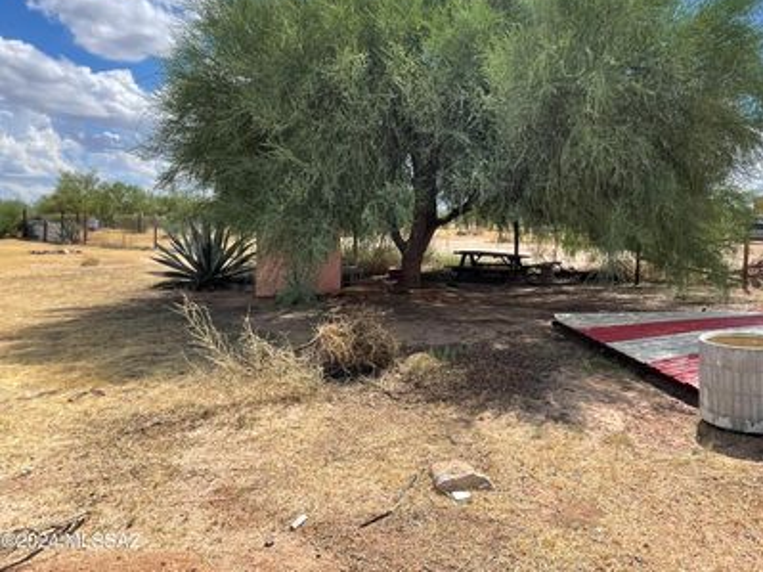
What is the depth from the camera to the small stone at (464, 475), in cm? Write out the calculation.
Edges: (432, 482), (488, 476)
Real size across the line of sight ≈ 33.9 cm
Size in pixels = √((488 − 432)² + (482 − 476)²) = 56 px
Focal length ≈ 700 px
Depth = focal length × real size / size in pixels = 700 × 33.9 / 56 = 423.8 cm
